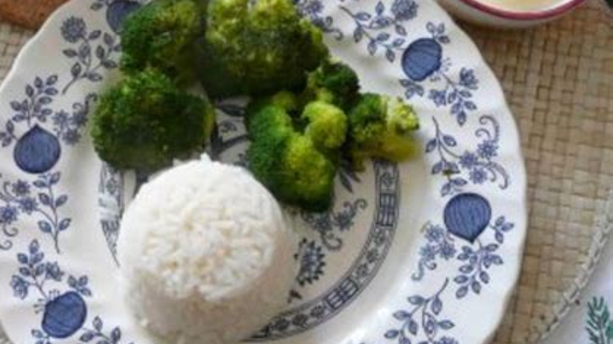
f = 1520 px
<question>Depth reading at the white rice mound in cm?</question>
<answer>68.8 centimeters</answer>
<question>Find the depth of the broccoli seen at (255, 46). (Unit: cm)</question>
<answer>73.2 centimeters</answer>
